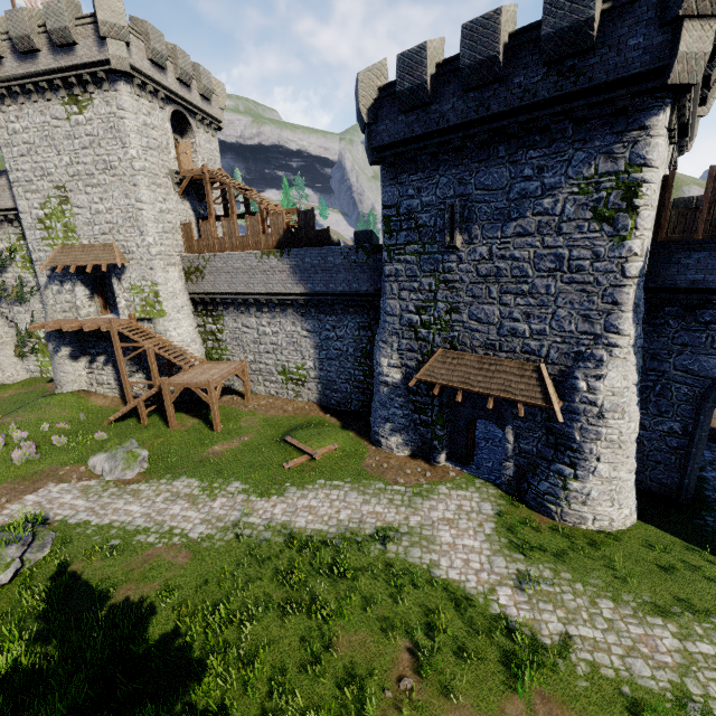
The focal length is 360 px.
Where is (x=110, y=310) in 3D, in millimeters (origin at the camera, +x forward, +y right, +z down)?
(26922, -18635, -3576)

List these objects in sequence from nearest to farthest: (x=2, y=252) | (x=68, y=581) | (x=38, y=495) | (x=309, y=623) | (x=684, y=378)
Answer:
1. (x=309, y=623)
2. (x=68, y=581)
3. (x=684, y=378)
4. (x=38, y=495)
5. (x=2, y=252)

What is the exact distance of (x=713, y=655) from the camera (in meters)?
8.98

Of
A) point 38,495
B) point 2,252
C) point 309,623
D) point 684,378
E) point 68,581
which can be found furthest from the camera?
point 2,252

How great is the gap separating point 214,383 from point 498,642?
17306mm

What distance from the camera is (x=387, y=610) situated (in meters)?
10.5

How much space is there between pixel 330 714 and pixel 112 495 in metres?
13.4

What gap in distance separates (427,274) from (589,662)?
13.4 metres

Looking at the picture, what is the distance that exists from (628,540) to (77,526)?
20.8 metres

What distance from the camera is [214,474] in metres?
17.2

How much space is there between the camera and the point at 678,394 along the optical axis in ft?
44.7

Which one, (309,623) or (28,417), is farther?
(28,417)

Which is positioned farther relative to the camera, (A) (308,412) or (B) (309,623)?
(A) (308,412)

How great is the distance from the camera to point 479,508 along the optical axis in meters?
14.4

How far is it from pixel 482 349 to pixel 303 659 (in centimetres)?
1186

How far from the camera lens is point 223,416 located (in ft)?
75.4

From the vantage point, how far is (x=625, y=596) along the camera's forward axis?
10562 mm

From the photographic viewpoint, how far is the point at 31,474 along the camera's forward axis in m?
18.0

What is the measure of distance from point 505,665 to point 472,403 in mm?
9260

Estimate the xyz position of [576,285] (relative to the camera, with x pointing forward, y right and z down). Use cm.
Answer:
(1212, 740, -244)

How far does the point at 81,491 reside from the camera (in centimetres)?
1662

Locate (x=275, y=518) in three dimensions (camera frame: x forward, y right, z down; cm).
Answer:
(1437, -330, 644)

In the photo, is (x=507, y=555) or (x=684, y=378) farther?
(x=684, y=378)
